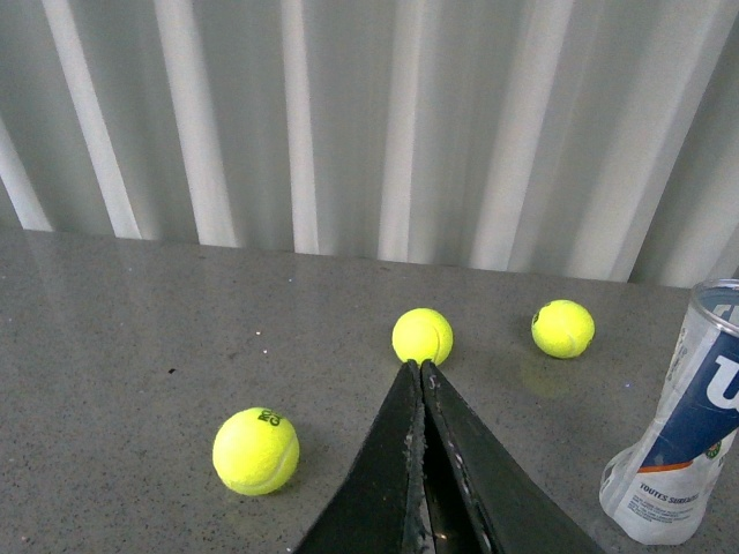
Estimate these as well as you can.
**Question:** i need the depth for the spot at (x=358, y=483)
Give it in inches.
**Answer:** around 2.5 inches

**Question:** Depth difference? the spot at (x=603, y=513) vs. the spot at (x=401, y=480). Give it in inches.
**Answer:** around 12.3 inches

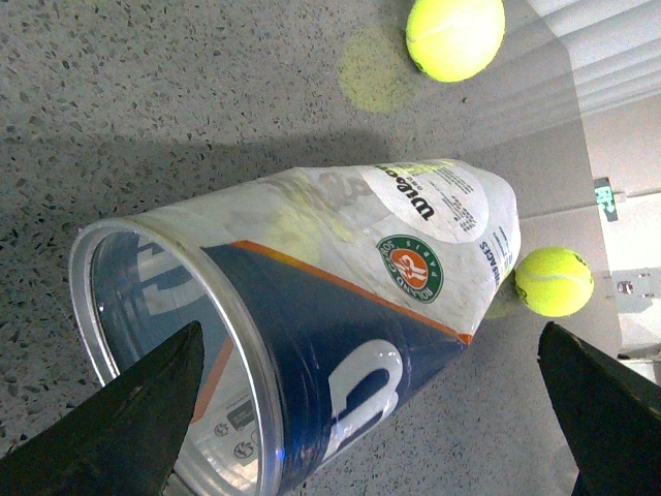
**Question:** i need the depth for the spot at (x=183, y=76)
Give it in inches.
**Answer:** around 6.1 inches

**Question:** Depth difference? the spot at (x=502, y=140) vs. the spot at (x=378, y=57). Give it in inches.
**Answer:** around 7.3 inches

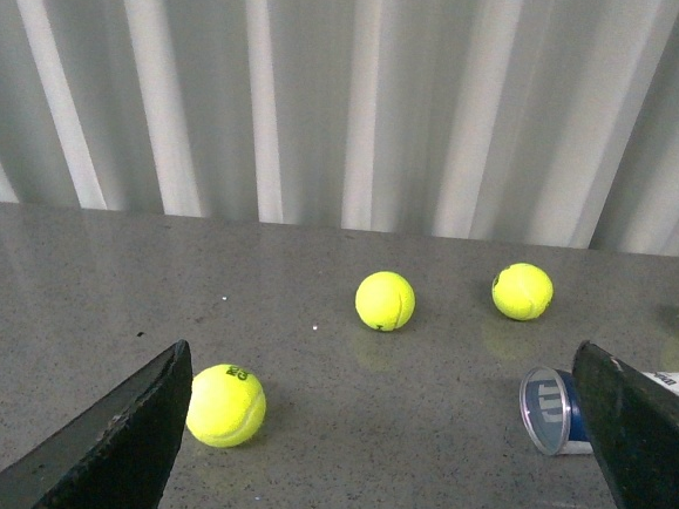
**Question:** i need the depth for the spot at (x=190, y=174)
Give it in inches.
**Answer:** around 28.3 inches

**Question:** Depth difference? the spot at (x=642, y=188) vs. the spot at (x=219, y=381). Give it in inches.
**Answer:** around 12.7 inches

